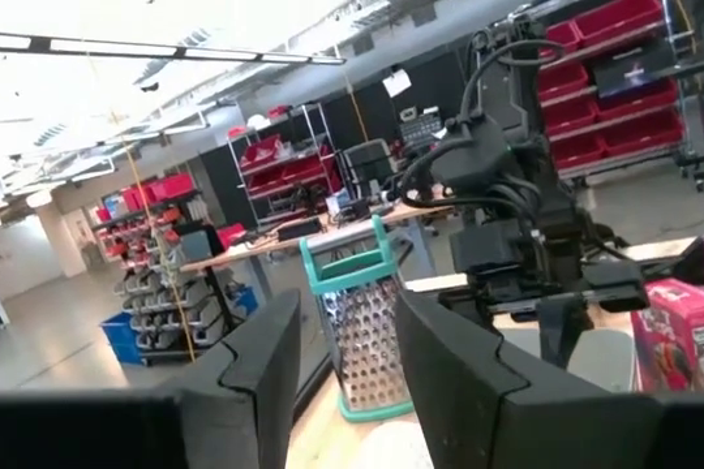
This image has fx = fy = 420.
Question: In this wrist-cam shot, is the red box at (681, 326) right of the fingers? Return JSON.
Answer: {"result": true}

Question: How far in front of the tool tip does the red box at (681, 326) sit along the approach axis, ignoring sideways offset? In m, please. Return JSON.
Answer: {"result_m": 0.207}

